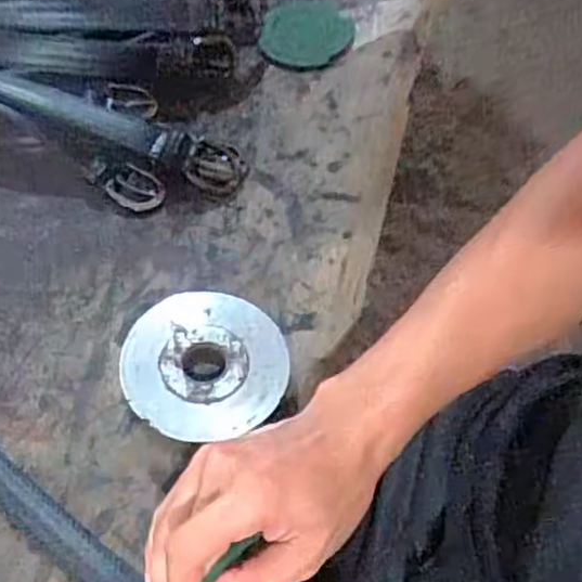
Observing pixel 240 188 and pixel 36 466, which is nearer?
pixel 36 466

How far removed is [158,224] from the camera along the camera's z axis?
487mm

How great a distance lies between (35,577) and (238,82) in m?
0.39

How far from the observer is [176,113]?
0.55 meters

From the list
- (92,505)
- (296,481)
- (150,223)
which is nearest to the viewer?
(296,481)

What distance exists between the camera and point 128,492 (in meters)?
0.38

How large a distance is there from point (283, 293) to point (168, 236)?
0.09m

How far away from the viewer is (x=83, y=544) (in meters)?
0.36

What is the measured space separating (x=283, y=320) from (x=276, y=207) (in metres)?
0.09

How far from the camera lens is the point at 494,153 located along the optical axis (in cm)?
162.0

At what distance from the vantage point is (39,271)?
1.503ft

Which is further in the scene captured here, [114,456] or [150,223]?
[150,223]

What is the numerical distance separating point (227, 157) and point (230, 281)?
0.10 metres

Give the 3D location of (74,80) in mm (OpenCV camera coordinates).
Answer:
(-157, -150, 520)

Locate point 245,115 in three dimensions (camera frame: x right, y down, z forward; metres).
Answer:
(-0.036, -0.129, 0.552)

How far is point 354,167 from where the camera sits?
53.0 centimetres

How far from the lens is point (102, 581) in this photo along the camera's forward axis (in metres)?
0.35

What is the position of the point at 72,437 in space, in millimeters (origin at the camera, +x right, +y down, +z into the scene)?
(-126, 84, 398)

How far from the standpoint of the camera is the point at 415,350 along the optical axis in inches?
14.40

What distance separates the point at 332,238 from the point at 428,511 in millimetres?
189

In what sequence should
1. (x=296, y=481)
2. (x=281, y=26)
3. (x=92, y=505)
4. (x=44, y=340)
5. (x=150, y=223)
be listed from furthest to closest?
(x=281, y=26) > (x=150, y=223) > (x=44, y=340) > (x=92, y=505) > (x=296, y=481)

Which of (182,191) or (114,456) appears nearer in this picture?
(114,456)

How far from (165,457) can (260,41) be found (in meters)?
0.34
